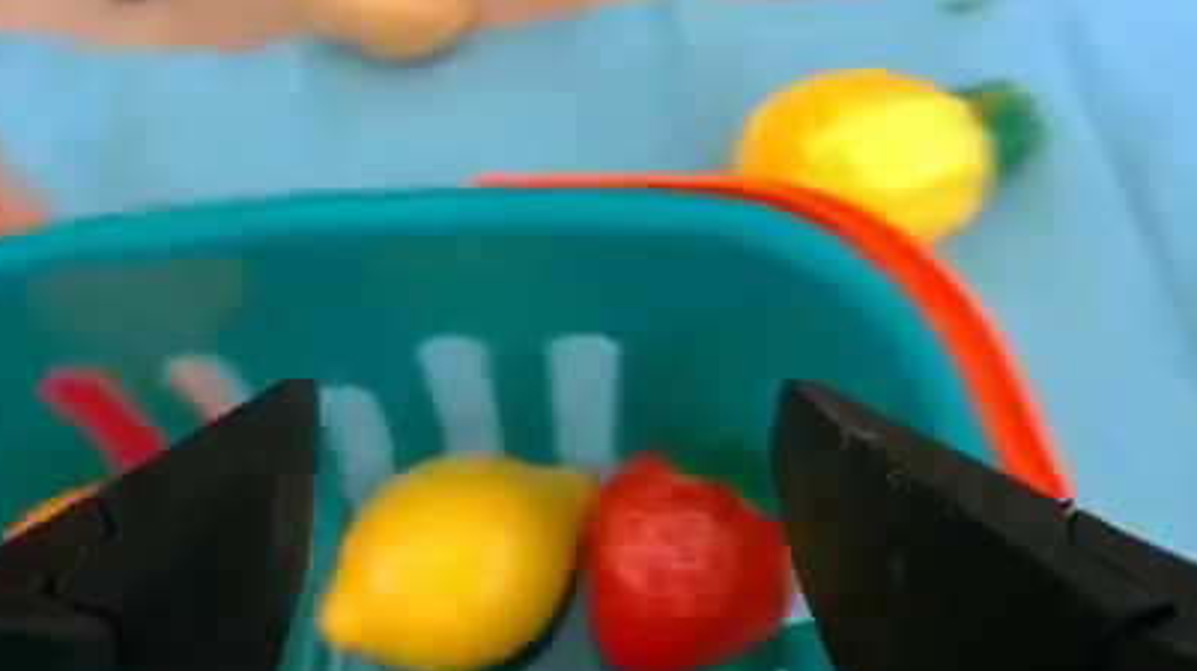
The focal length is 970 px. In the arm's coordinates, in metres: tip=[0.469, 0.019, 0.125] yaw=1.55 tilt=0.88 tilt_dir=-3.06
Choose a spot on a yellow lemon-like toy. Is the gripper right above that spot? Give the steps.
Yellow lemon-like toy: at (452, 562)
Going straight down, the gripper lands at: (577, 600)
Error right in the image: about -0.024 m
Error up in the image: about 0.004 m
Image right, in the arm's axes = (cos(yaw), sin(yaw)) = (cos(1.55), sin(1.55)) = (0.021, 1.000)
Image up, in the arm's axes = (-sin(yaw), cos(yaw)) = (-1.000, 0.021)
Move = error right * image right + error up * image up = -0.024 * (0.021, 1.000) + 0.004 * (-1.000, 0.021) = (-0.005, -0.024) m
Goal = tip + move = (0.469, 0.019) + (-0.005, -0.024) = (0.464, -0.005) m
Distance to move = sqrt((-0.005)^2 + (-0.024)^2) = 0.025 m
Lined up (within 0.02 m)? 0.025 >= 0.02, so no
